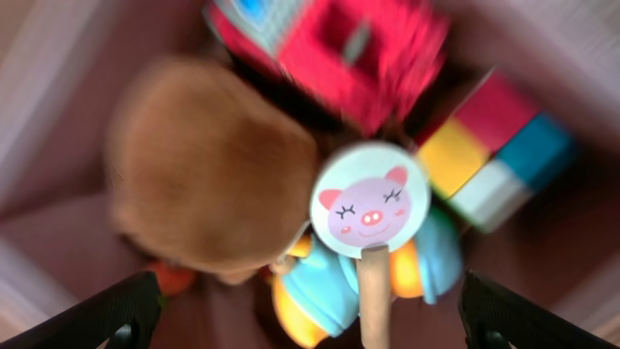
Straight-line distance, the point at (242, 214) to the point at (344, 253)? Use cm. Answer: 4.4 cm
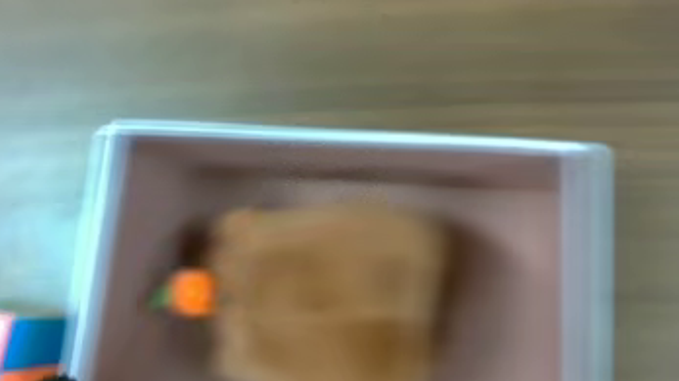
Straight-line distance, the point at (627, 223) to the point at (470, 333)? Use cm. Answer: 9.5 cm
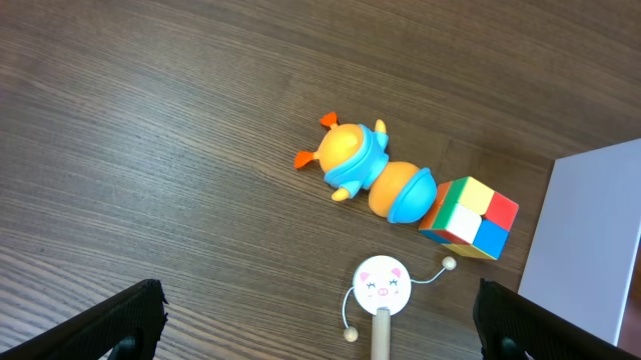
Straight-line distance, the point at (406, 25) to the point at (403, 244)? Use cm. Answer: 22.1 cm
